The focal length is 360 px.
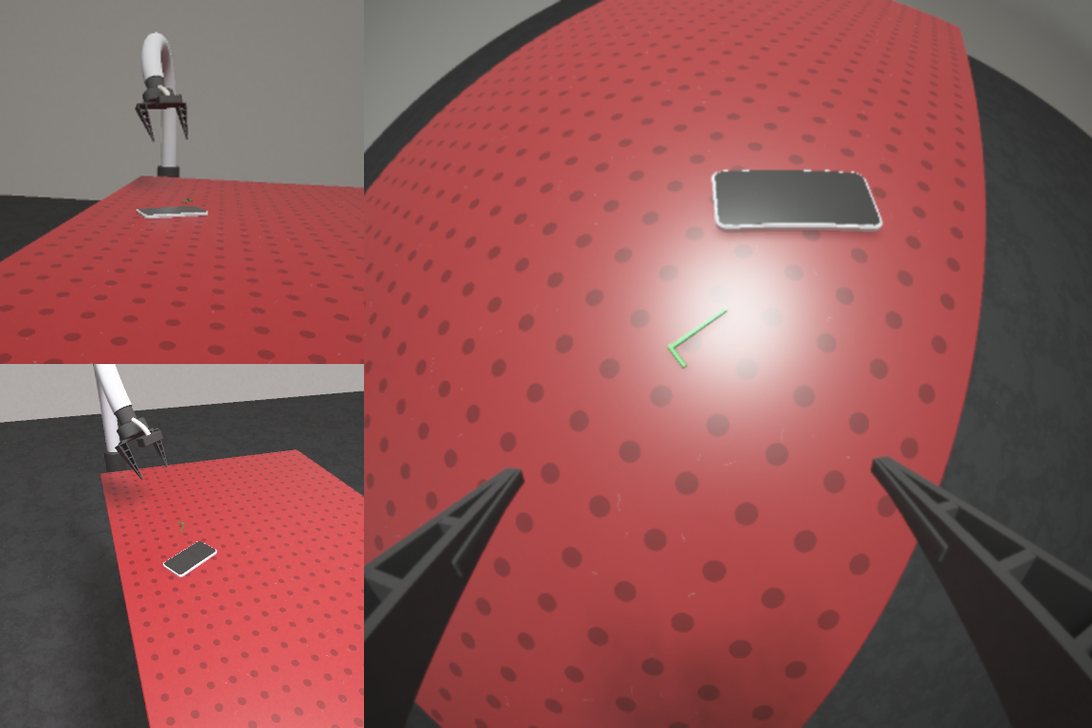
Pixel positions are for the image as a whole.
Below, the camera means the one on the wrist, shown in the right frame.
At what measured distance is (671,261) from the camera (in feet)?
0.90

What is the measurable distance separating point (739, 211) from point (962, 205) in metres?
0.24

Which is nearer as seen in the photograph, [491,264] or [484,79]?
[491,264]

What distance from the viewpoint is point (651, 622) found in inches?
7.58

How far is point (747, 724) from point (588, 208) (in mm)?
440

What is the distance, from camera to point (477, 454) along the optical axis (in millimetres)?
224

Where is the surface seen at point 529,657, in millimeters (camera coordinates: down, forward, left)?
(218, 176, 139)

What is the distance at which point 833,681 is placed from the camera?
17.7 centimetres

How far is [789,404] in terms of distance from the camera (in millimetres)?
240

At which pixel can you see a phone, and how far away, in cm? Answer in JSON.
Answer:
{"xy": [794, 201], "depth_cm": 28.4}

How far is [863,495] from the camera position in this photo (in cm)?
22.0

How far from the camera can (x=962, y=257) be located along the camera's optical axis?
0.922ft

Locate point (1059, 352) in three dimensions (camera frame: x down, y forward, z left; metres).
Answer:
(-0.053, 1.233, -1.587)

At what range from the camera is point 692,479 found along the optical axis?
0.22 m

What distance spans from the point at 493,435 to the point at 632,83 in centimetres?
45.0

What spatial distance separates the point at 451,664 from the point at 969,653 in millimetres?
1604

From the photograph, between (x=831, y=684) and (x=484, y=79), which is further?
(x=484, y=79)

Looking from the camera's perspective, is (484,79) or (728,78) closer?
(728,78)

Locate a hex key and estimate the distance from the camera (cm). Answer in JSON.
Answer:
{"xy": [691, 334], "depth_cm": 25.1}
